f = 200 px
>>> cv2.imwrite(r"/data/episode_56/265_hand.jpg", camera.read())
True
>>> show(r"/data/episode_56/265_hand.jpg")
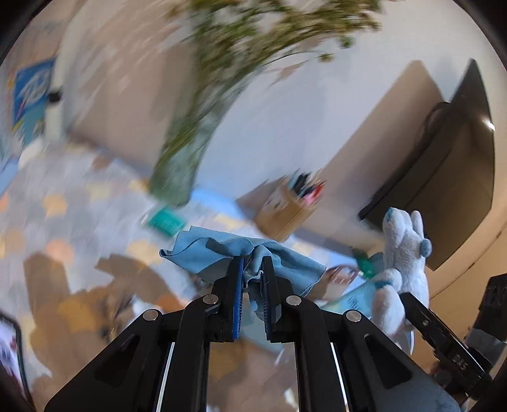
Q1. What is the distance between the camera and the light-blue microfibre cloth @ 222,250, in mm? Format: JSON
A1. {"value_mm": 132}

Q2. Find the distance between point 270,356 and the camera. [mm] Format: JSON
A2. {"value_mm": 239}

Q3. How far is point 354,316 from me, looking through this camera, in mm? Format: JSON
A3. {"value_mm": 62}

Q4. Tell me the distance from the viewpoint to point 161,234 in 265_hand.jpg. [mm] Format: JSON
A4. {"value_mm": 293}

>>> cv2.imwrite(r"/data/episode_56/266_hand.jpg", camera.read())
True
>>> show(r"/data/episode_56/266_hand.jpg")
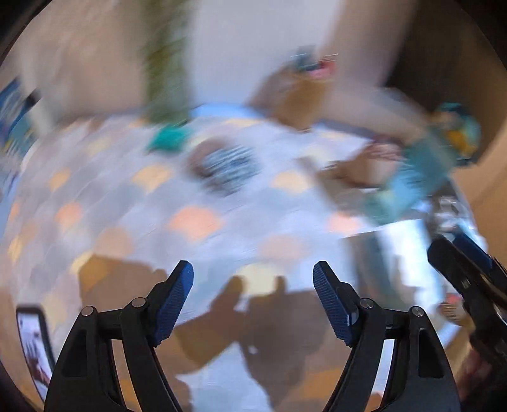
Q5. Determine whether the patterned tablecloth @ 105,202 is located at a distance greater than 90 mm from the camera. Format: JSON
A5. {"value": true}

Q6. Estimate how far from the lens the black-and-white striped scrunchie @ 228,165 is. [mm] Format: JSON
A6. {"value_mm": 228}

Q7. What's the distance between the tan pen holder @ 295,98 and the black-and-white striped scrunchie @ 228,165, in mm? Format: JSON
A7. {"value_mm": 182}

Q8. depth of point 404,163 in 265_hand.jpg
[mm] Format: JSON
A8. {"value_mm": 301}

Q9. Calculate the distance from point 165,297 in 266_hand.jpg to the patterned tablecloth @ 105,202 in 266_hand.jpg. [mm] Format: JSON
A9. {"value_mm": 202}

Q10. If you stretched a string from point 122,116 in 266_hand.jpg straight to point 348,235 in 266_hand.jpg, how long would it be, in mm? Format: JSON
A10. {"value_mm": 456}

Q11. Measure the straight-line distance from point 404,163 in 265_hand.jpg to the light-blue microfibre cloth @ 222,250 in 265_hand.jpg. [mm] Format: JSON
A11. {"value_mm": 397}

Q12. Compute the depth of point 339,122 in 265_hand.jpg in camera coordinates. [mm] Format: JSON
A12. {"value_mm": 337}

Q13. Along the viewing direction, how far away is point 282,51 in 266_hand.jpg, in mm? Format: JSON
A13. {"value_mm": 270}

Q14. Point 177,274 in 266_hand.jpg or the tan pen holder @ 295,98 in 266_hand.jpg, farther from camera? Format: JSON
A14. {"value": "tan pen holder @ 295,98 in 266_hand.jpg"}

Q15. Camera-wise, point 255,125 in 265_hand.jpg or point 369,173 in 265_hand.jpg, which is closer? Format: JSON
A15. {"value": "point 255,125 in 265_hand.jpg"}

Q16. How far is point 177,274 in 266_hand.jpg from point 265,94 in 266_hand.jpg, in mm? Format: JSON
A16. {"value_mm": 389}

